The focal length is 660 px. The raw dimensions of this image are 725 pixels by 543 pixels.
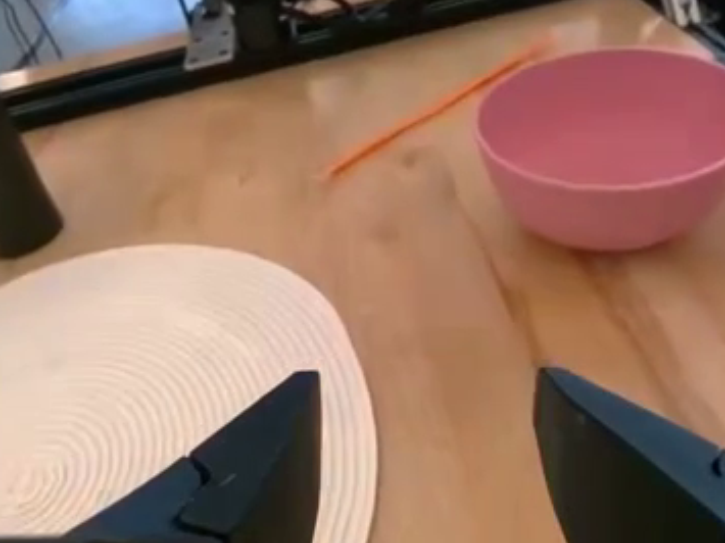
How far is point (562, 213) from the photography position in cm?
35.5

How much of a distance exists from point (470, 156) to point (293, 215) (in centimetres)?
14.0

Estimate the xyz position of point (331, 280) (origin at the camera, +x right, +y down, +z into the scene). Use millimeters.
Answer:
(-20, 6, 423)

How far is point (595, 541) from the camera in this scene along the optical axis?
0.085 meters

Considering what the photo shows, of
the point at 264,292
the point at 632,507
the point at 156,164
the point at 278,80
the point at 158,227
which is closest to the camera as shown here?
the point at 632,507

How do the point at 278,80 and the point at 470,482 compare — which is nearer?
the point at 470,482

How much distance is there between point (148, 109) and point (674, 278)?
52.4cm

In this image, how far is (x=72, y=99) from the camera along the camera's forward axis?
687mm

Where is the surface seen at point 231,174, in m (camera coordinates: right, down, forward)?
(-0.107, -0.079, 0.544)

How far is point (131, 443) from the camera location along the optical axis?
0.353m

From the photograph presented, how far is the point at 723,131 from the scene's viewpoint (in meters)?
0.384

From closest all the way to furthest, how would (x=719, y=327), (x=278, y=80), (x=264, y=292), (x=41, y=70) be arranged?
(x=719, y=327) → (x=264, y=292) → (x=278, y=80) → (x=41, y=70)

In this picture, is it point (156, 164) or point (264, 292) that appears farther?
point (156, 164)

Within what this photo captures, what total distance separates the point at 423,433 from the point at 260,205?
0.243m

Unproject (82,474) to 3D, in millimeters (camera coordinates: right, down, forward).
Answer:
(-146, 106, 343)

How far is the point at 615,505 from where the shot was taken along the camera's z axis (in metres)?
0.079

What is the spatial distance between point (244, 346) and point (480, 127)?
0.625 feet

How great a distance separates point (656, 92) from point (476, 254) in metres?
0.158

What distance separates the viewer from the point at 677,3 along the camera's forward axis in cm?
59.8

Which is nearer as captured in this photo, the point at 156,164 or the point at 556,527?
the point at 556,527

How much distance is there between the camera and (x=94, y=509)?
32.7cm

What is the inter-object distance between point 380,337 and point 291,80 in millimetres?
369

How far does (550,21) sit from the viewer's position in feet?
2.117
